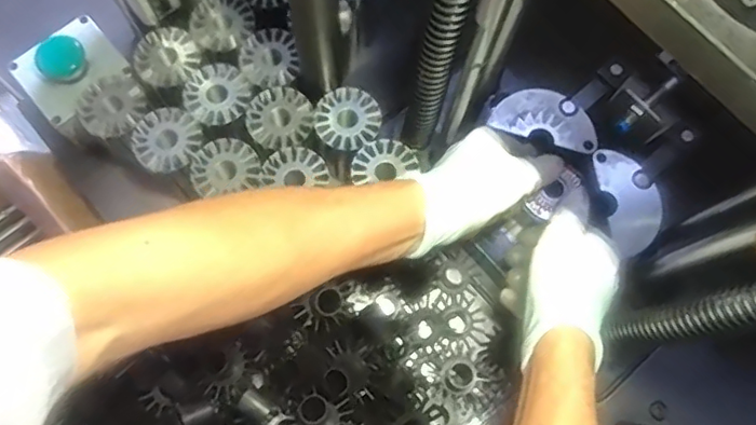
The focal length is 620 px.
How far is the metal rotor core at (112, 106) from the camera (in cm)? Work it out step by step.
Opposite edges: (87, 131), (137, 81)
Real size ≈ 5.7 cm
Size in the image = √((137 - 87)² + (131 - 81)²) = 71 px
Depth = focal length × real size / size in the image = 620 × 5.7 / 71 = 49.8 cm
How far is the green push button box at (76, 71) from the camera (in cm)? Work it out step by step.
Opposite edges: (30, 99), (106, 37)
Real size ≈ 8.1 cm
Size in the image = √((106 - 30)² + (99 - 37)²) = 98 px
Depth = focal length × real size / size in the image = 620 × 8.1 / 98 = 51.2 cm
